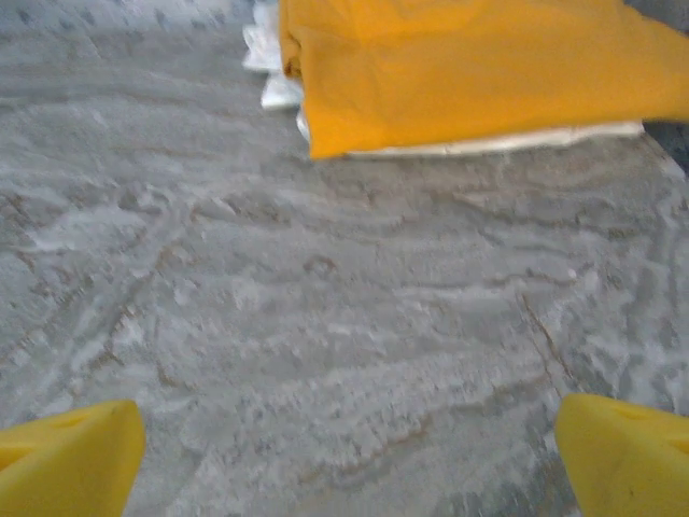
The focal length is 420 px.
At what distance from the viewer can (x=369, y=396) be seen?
16.3 cm

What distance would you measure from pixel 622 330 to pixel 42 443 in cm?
21.0

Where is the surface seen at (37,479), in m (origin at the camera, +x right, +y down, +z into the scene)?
(-0.048, 0.034, 0.064)

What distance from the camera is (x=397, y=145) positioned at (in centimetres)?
23.3

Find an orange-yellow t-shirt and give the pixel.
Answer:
[463,65]

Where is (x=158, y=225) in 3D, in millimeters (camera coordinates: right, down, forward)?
(-96, -17, 214)

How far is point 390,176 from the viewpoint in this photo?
245mm

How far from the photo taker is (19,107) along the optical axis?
10.82 inches

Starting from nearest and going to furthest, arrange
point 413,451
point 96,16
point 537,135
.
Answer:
point 413,451 → point 537,135 → point 96,16

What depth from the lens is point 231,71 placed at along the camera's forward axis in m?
0.314

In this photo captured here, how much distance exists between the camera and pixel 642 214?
23.3cm

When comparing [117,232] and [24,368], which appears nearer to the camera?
[24,368]

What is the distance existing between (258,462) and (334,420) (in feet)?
0.099

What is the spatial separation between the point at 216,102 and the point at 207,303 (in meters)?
0.163

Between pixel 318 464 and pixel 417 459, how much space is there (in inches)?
1.39

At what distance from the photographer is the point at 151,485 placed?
140 millimetres

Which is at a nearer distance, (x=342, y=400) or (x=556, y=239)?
(x=342, y=400)

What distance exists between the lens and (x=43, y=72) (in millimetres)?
303
